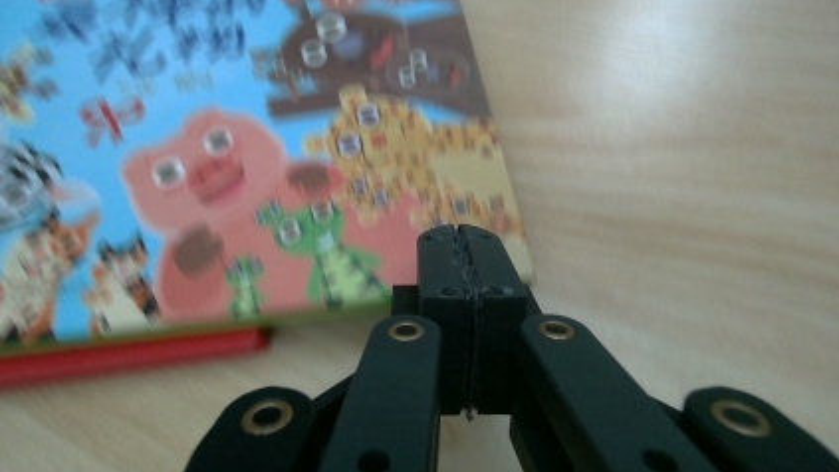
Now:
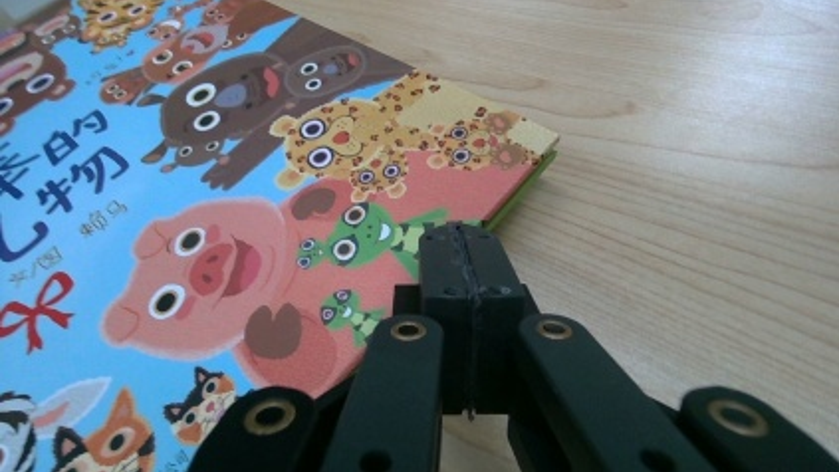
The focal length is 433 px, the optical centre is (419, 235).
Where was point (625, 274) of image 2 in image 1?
[497, 30]
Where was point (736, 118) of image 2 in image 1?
out of view
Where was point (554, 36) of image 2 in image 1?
out of view
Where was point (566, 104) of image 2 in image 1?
out of view
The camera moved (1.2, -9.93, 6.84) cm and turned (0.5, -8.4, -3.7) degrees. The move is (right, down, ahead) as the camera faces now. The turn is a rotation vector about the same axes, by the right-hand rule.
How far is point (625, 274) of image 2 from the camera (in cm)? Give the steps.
Match in image 1: (497, 30)
Lens distortion: small
Corrected for the turn = (497, 30) rotated by (-0.5, 8.4, 3.7) degrees = (578, 34)
Shift in y = 34 − 274 = -240 px
Pixels from centre = 34 − 235 = -201 px
Depth = (focal length × move down − pixels from centre × move ahead) ÷ shift = (433 × (-9.93) − (-201) × 6.84) ÷ (-240) = (-4299.69 − (-1374.84)) ÷ (-240) = -2924.85 ÷ (-240) = 12.2 cm
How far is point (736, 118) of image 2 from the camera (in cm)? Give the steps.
Match in image 1: out of view, so can't triangulate
Depth by eye ≈ 14.2 cm
